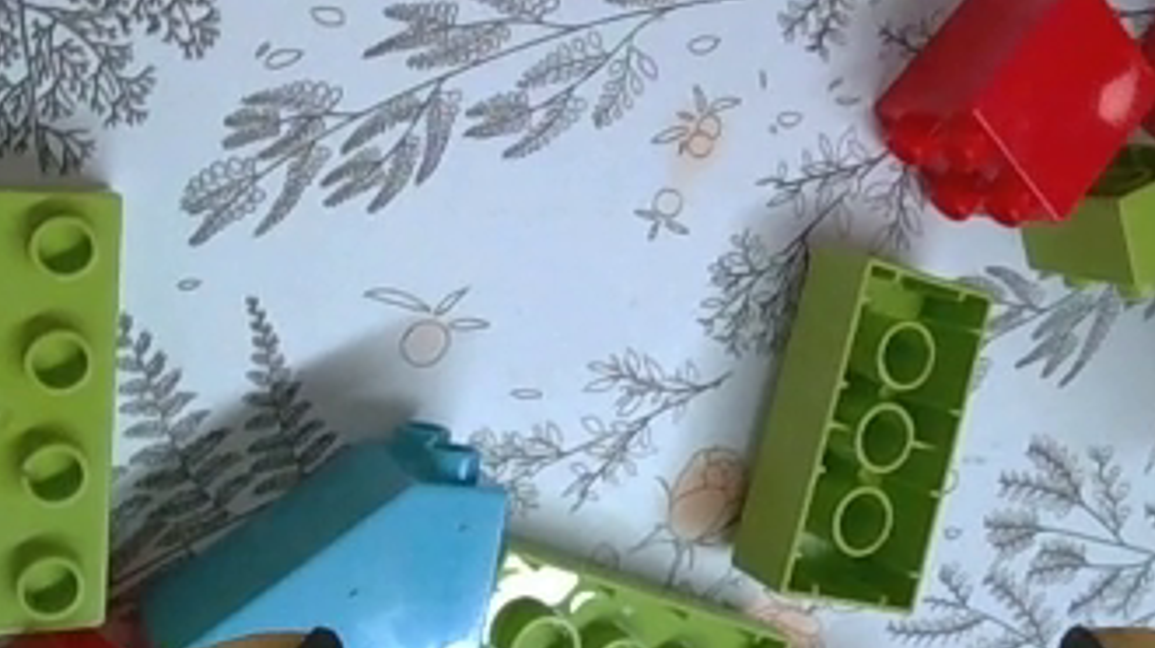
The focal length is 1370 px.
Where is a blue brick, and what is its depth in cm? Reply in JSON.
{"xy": [379, 551], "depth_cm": 20.3}
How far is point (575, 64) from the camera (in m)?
0.25
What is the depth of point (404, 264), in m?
0.23
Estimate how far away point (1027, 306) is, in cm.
29.9
